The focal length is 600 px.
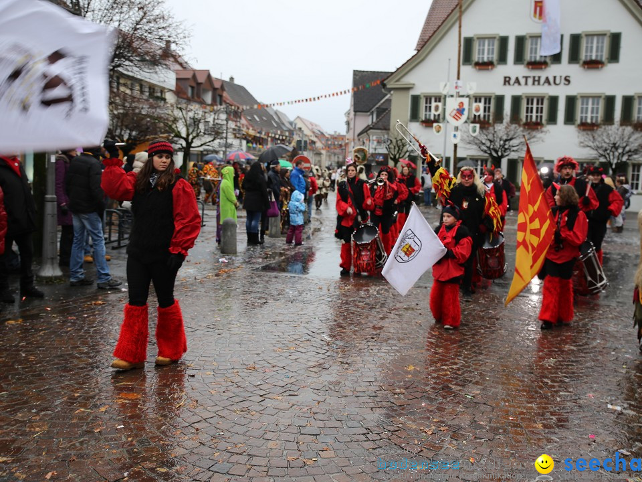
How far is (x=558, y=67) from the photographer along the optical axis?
3516 cm

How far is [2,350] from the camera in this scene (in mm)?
5701

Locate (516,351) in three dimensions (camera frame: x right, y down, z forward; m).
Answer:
(2.07, 1.17, 6.32)

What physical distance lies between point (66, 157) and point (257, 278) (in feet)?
11.5

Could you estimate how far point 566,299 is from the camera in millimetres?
7514

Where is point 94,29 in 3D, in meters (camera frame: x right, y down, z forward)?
(-1.00, -0.94, 2.68)

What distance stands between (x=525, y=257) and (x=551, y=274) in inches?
43.6

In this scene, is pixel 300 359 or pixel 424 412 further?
pixel 300 359

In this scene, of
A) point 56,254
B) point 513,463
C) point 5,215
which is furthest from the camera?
point 56,254

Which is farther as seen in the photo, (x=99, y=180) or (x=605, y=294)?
(x=605, y=294)

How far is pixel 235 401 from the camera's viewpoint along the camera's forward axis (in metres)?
4.69

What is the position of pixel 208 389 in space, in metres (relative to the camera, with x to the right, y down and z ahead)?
(-0.92, 1.21, 4.92)

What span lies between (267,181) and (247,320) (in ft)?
25.6

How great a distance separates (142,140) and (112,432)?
26.1 m

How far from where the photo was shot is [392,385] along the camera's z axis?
203 inches

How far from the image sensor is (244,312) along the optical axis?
7451 millimetres

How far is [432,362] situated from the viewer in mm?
5841

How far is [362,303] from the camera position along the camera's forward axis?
8267 mm

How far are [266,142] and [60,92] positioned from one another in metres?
76.4

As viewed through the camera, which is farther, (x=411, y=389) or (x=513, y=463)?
(x=411, y=389)

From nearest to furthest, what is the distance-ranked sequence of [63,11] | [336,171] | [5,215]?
[63,11], [5,215], [336,171]

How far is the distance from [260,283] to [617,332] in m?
5.02

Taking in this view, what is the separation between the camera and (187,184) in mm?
5247
